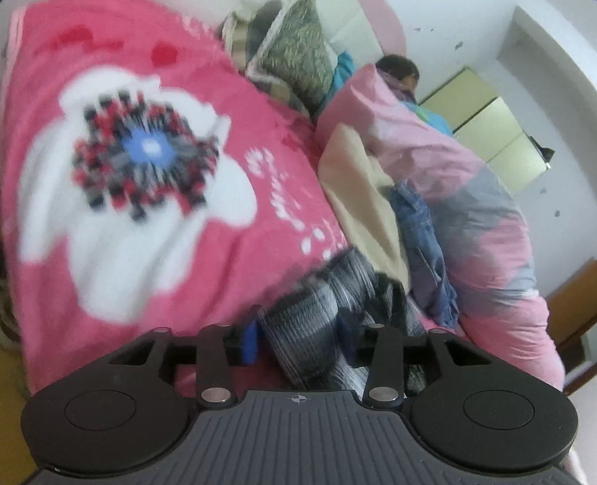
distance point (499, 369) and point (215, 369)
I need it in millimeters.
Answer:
About 82 mm, straight-line.
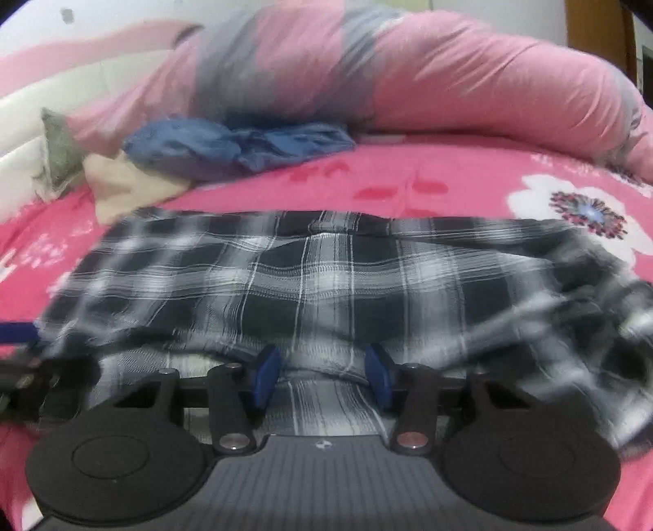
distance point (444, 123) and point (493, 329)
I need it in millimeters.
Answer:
About 490 mm, straight-line.
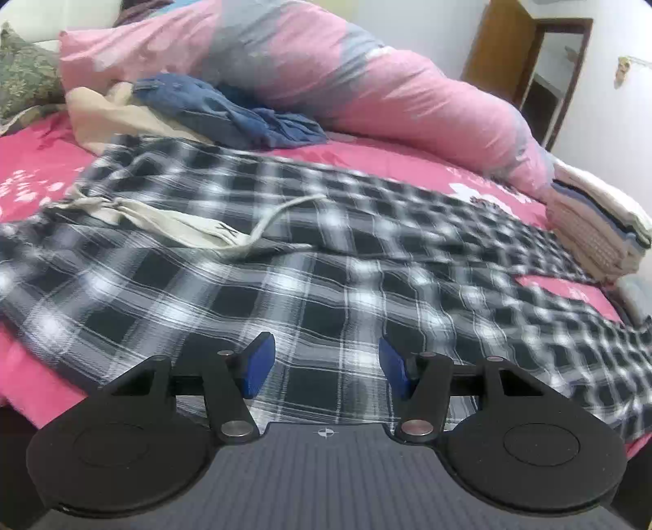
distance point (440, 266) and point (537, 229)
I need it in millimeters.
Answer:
About 510 mm, straight-line.
